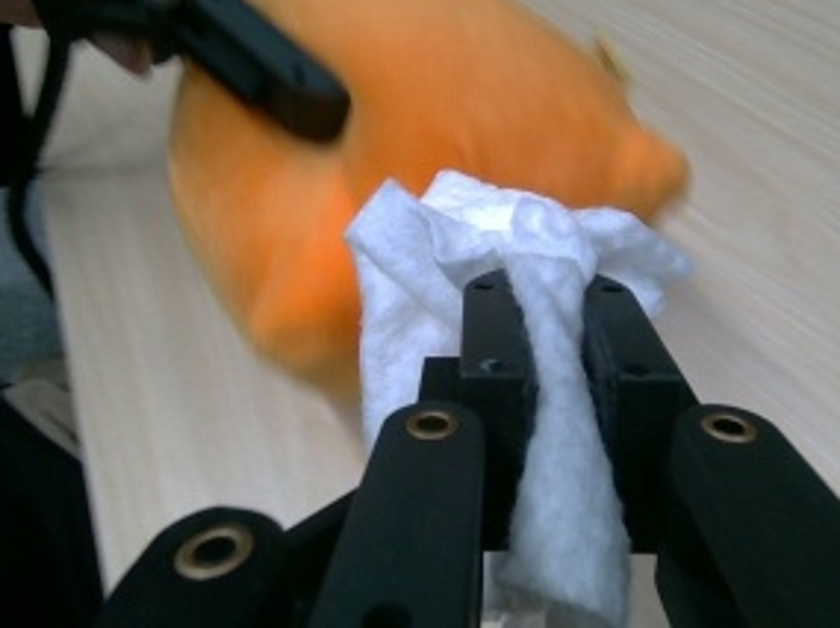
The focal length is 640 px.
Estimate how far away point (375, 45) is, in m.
0.142
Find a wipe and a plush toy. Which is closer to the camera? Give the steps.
Wipe: at (502, 257), depth ~ 10.3 cm
Plush toy: at (443, 113), depth ~ 14.2 cm
Compare the depths: 10.3 < 14.2
Closer to the camera: wipe
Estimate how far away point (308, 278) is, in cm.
13.2
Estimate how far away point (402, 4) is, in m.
0.146
